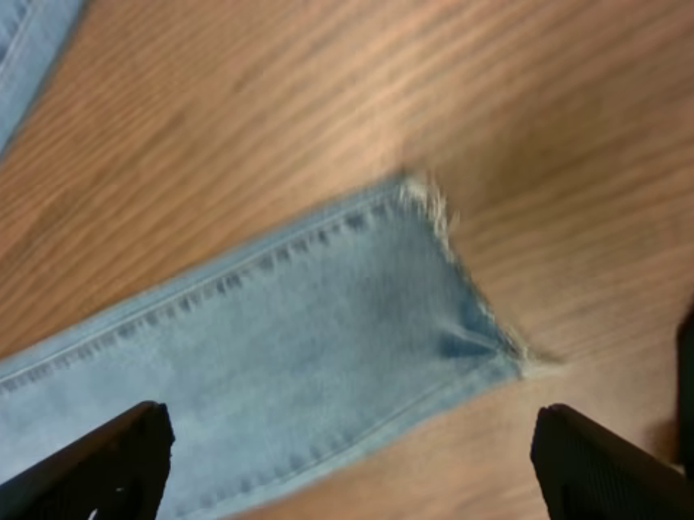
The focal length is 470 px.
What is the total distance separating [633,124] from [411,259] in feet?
0.393

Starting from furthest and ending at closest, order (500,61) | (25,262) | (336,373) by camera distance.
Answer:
1. (25,262)
2. (336,373)
3. (500,61)

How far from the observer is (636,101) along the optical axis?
0.205 meters

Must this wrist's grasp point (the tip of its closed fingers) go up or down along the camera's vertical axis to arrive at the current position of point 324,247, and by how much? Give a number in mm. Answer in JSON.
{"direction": "up", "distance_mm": 41}

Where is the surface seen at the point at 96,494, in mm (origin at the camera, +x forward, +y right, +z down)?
(70, -37, 35)

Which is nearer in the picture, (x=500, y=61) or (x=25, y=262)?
(x=500, y=61)

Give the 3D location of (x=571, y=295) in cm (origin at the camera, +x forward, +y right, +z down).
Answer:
(23.8, 11.5, 1.8)

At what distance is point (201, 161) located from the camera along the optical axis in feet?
0.841

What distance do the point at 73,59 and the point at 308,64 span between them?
13.3 centimetres

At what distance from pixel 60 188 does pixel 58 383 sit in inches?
5.65

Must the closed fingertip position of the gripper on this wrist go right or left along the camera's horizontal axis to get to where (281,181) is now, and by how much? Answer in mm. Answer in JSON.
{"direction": "left", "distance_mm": 36}

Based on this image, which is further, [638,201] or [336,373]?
[336,373]

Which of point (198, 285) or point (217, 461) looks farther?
point (217, 461)

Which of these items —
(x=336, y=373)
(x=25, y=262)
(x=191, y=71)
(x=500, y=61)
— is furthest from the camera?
(x=25, y=262)

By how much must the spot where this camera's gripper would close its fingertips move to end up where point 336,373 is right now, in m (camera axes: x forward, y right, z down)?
(0.186, -0.007, 0.033)

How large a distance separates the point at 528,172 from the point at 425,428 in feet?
0.522

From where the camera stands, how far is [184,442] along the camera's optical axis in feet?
1.063

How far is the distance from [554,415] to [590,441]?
13mm

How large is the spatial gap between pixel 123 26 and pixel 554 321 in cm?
27.1

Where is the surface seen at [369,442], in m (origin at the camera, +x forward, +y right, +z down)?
(0.292, 0.014, 0.114)

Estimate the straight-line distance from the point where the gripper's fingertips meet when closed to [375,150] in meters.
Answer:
0.167

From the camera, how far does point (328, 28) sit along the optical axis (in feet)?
0.727

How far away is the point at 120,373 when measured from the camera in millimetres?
316

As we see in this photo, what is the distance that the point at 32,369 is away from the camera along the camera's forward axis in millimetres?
332

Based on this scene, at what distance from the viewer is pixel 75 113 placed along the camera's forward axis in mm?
263

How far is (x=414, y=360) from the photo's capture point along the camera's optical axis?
0.877 ft

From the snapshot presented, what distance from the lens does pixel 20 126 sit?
0.272 meters
